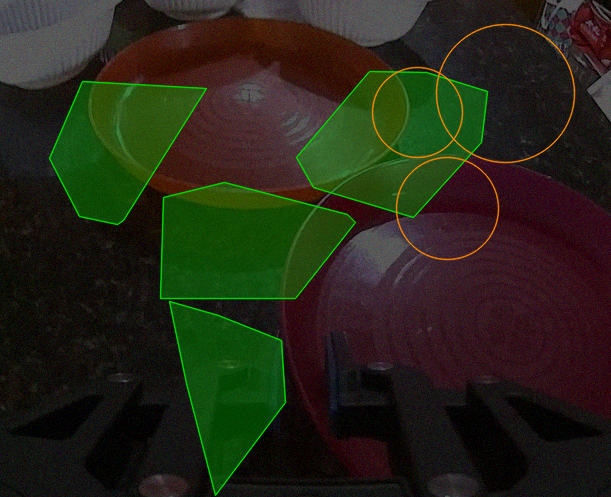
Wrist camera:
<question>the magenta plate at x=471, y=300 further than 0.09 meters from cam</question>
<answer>Yep.</answer>
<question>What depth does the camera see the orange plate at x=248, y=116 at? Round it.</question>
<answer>0.29 meters.</answer>
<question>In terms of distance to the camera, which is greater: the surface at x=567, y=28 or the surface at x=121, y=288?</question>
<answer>The surface at x=567, y=28.</answer>
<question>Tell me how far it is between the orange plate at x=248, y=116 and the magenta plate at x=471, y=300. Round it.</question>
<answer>0.17 meters.</answer>
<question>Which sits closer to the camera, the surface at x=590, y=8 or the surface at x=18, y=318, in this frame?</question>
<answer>The surface at x=18, y=318.</answer>
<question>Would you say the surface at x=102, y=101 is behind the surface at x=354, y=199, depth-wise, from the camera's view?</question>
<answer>Yep.</answer>
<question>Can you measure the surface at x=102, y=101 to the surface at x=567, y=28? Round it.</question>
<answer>2.55 meters.</answer>
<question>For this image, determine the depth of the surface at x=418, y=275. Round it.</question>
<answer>0.21 meters.</answer>
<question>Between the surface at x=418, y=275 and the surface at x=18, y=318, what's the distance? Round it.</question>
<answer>0.18 meters.</answer>
